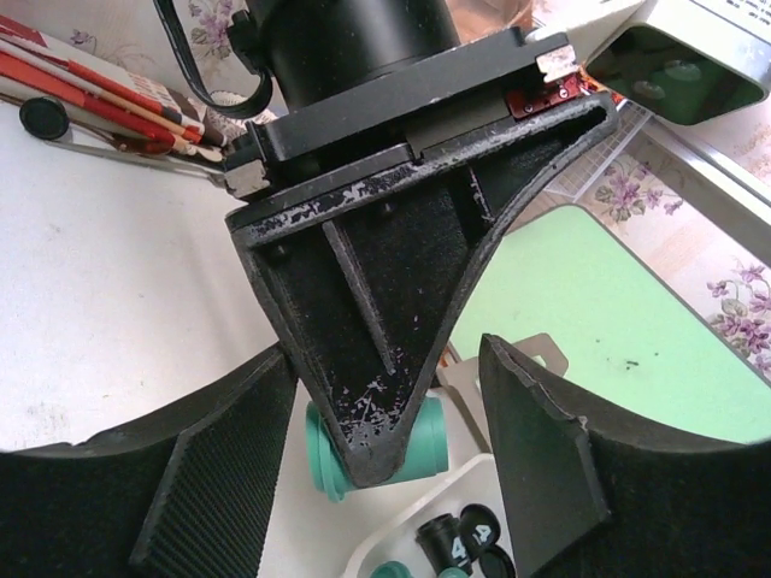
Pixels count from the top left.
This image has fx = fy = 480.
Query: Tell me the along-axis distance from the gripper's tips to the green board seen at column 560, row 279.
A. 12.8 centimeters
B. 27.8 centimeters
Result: B.
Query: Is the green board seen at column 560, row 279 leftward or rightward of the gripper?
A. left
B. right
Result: B.
